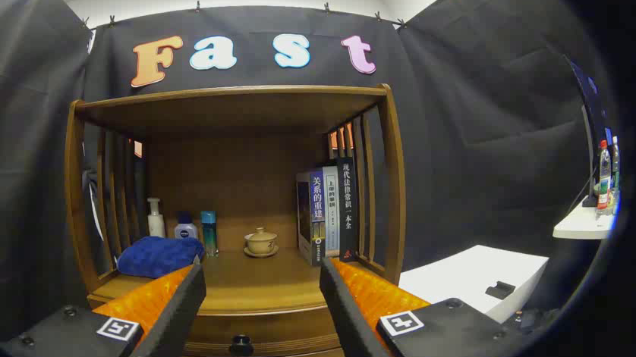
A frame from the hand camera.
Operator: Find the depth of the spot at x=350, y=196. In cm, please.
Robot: 56.7 cm
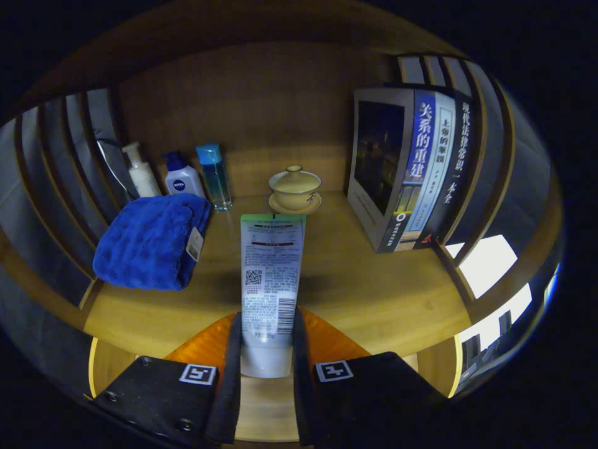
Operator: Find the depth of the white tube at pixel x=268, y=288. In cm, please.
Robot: 12.0 cm
